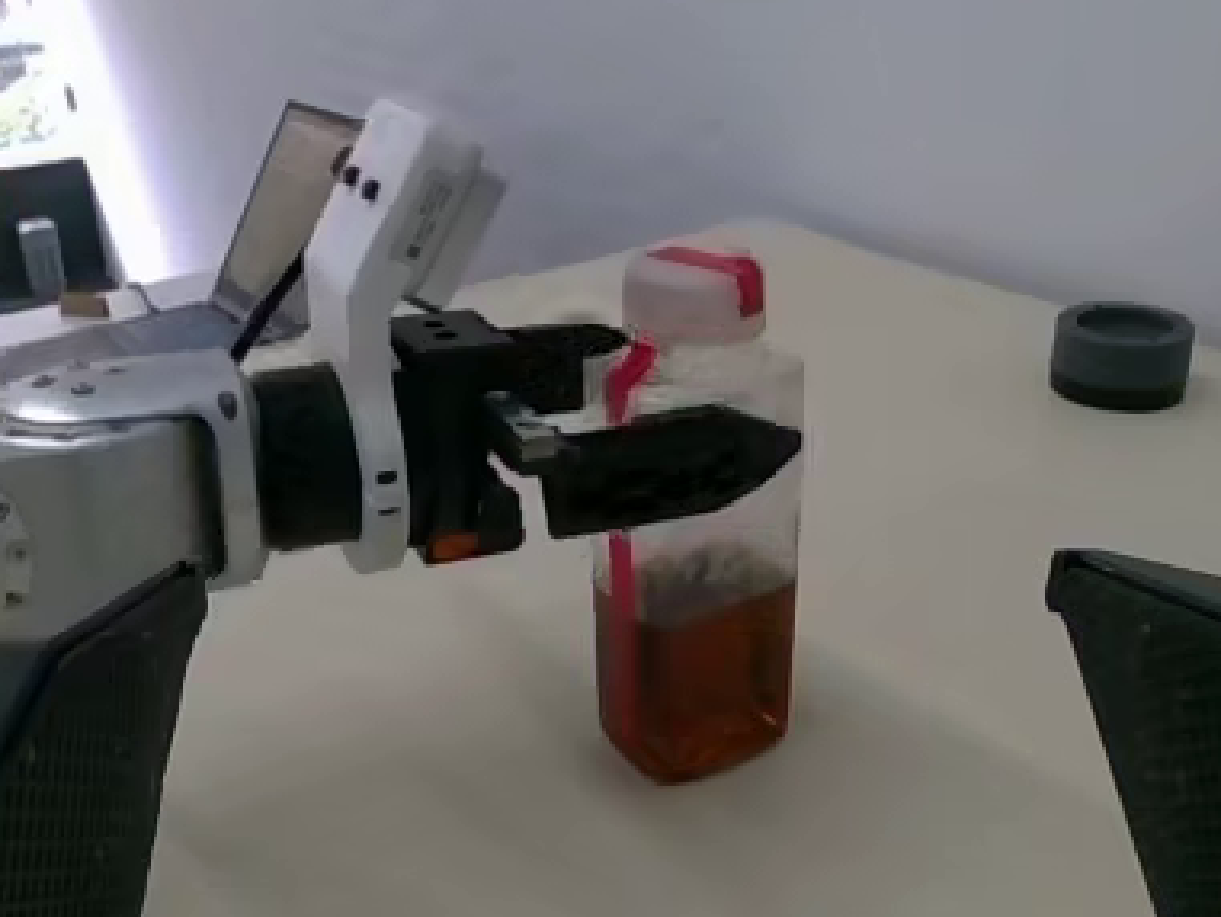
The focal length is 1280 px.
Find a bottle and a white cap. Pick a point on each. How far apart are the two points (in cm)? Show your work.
Bottle: at (693, 597), depth ≈ 35.2 cm
White cap: at (687, 293), depth ≈ 31.4 cm
Offset across the image ≈ 7.9 cm
Depth offset = 35.2 − 31.4 = 3.8 cm
Total distance = √(offset across the image² + depth offset²) = √(7.9² + 3.8²) = 8.8 cm
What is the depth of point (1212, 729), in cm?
8.2
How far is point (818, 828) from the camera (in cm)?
37.7
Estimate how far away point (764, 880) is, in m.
0.360
